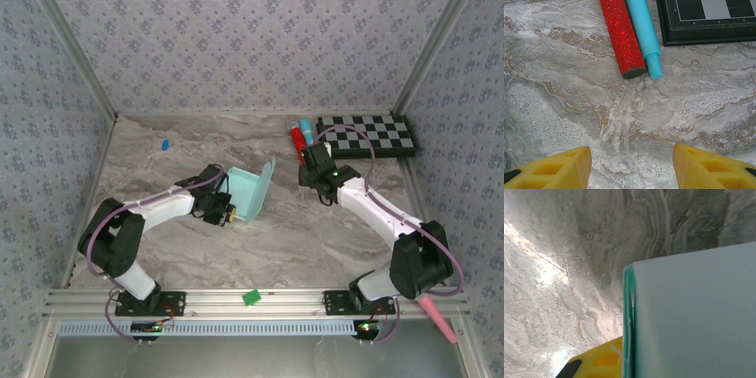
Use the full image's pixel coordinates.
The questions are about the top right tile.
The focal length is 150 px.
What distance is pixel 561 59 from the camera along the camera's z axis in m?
0.258

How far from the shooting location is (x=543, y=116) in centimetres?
23.5

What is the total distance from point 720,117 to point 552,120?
26.1cm

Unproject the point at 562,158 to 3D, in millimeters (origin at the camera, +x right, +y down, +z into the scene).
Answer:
(-33, 31, 74)

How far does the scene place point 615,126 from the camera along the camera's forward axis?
0.766 ft

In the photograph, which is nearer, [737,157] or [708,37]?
[737,157]

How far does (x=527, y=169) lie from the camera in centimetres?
6.5

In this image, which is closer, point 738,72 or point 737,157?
point 737,157

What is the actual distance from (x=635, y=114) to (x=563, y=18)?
0.714 ft

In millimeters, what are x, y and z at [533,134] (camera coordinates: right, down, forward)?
(-146, 60, 228)

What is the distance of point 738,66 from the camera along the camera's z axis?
0.859 ft

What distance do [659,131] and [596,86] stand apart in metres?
0.121

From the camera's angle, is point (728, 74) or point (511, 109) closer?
point (511, 109)

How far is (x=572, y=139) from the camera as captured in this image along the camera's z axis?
227mm

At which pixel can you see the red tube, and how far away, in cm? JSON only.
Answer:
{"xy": [622, 37], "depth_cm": 23.2}

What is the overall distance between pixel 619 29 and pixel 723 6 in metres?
0.169

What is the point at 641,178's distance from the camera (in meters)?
0.216

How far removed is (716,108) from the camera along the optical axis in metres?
0.243

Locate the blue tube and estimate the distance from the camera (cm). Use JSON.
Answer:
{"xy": [644, 33], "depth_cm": 23.7}
